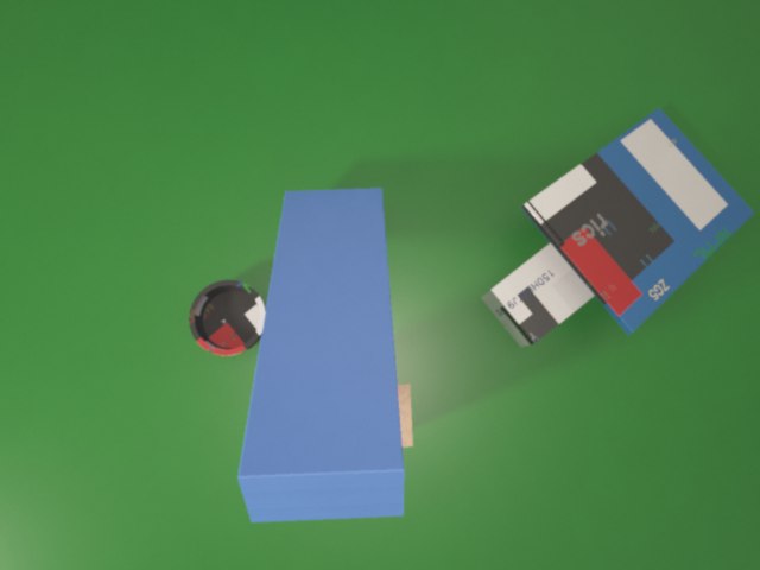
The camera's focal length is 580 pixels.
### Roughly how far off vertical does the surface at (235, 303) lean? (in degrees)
90 deg

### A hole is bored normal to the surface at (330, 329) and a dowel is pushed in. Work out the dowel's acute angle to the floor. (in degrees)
50 deg

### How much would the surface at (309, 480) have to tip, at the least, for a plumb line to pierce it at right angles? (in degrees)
48 deg

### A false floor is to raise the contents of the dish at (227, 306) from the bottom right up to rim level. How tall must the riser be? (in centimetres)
1.3 cm

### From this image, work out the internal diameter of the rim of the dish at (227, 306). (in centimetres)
4.3 cm

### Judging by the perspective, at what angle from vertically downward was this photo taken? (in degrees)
10 deg

